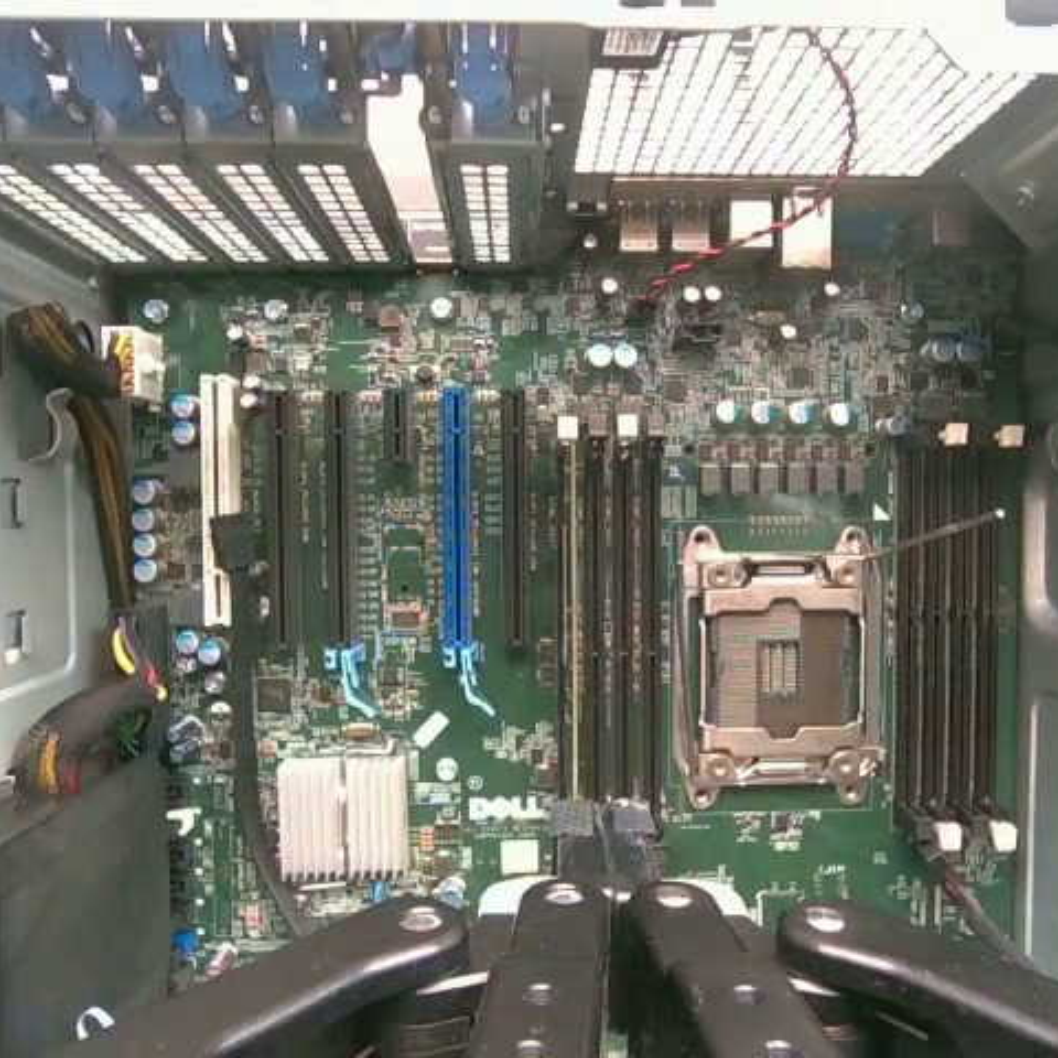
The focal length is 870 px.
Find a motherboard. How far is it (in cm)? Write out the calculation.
Position in the image: (574, 516)
Opposite edges: (171, 621), (1014, 566)
Apparent size = √((1014 - 171)² + (621 - 566)²) = 845 px
Physical size ≈ 30.7 cm
Distance = focal length · physical size / apparent size = 870 · 30.7 / 845 = 31.6 cm
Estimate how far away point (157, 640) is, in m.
0.297
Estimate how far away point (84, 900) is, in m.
0.233
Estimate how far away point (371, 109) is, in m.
0.200
